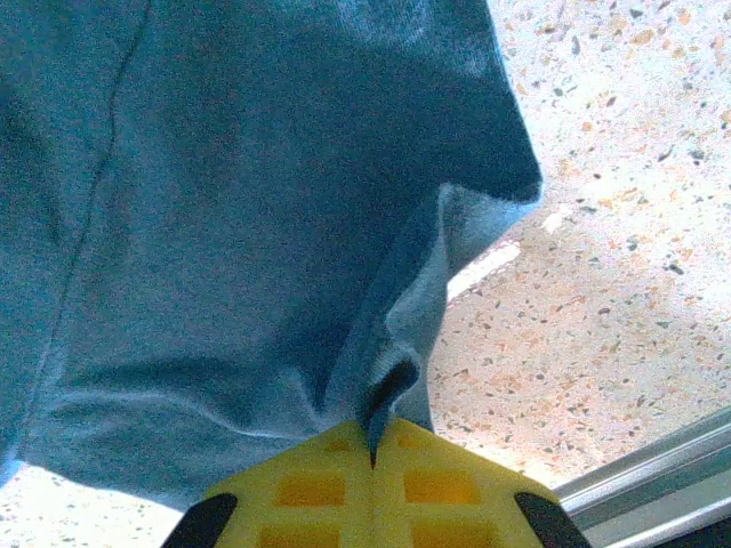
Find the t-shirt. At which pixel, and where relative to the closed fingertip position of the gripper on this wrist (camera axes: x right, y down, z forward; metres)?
(251, 228), offset (-0.032, -0.048, 0.026)

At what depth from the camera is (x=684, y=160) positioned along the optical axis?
111 millimetres

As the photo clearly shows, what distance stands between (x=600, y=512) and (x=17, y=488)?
225mm

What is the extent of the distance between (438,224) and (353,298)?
33 mm

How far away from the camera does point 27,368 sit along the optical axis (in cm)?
13.7

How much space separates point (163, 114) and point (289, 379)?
0.079 meters

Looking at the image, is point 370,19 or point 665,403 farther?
point 665,403

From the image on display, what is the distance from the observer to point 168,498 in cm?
16.0

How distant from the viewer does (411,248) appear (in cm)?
11.4

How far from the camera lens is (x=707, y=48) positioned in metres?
0.100

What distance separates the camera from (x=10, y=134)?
0.359 feet

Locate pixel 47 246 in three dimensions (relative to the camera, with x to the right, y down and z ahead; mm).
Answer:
(-87, -9, 121)

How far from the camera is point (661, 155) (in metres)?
0.110

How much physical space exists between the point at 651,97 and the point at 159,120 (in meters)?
0.118

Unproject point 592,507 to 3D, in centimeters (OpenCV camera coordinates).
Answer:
(8.8, 8.9, 17.2)

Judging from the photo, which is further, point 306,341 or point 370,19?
point 306,341

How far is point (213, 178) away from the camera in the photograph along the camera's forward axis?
0.373 ft

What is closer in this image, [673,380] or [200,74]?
[200,74]
